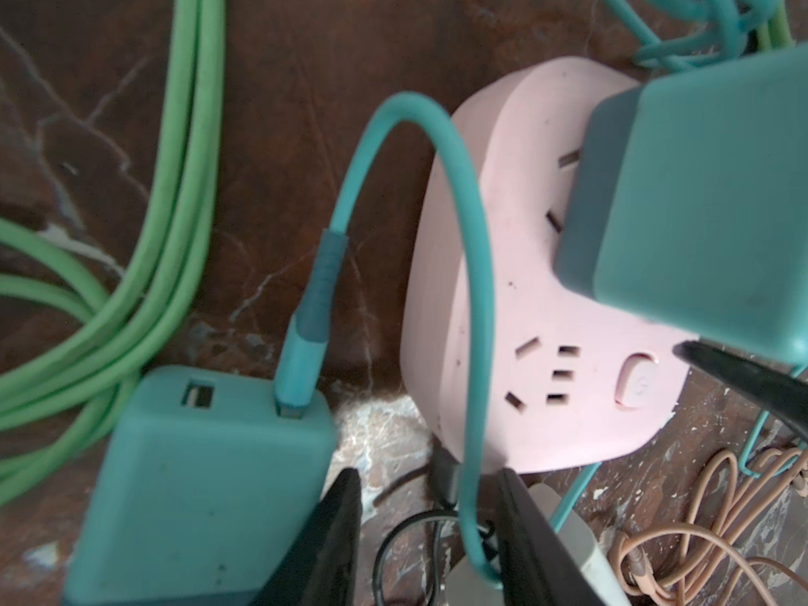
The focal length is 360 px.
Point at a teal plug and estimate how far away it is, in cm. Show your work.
Position in the image: (756, 223)
Opposite edges: (748, 57), (748, 350)
Size in the image = 350 − 57 = 293 px
Physical size ≈ 4.0 cm
Depth = focal length × physical size / size in the image = 360 × 4.0 / 293 = 4.9 cm
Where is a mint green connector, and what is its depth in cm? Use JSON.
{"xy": [305, 345], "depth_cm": 7.6}
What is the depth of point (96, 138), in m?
0.070
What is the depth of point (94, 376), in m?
0.070
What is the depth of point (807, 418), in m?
0.073
